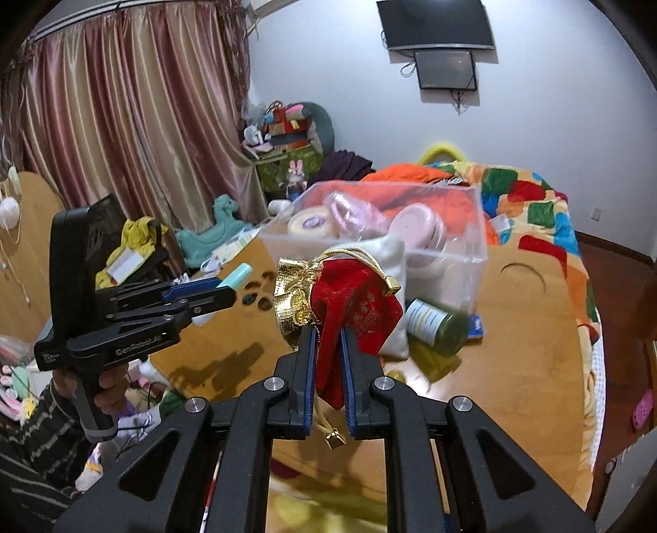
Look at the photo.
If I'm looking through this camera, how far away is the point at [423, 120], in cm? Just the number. 144.4
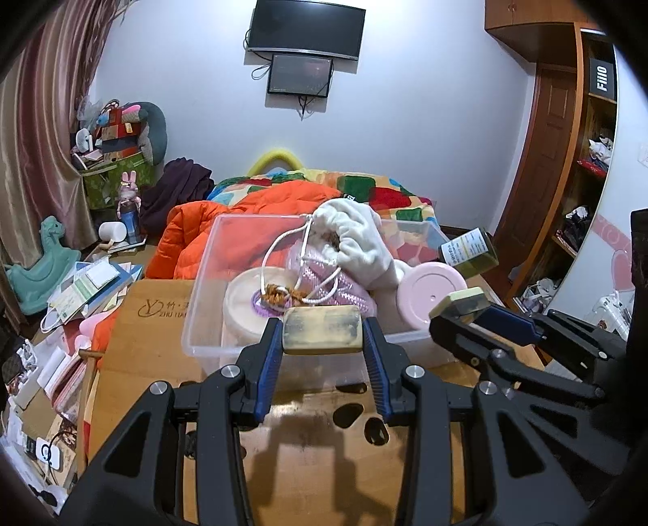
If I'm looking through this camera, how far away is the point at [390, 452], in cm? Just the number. 14.6
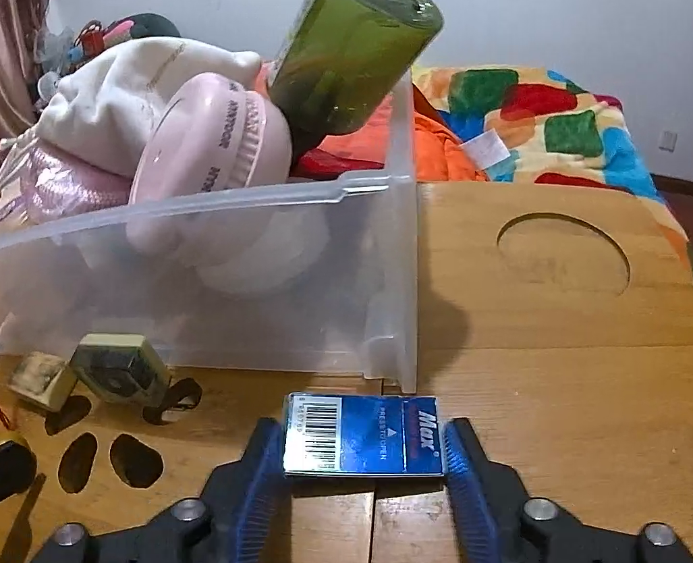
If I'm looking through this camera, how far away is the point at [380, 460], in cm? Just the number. 10.7
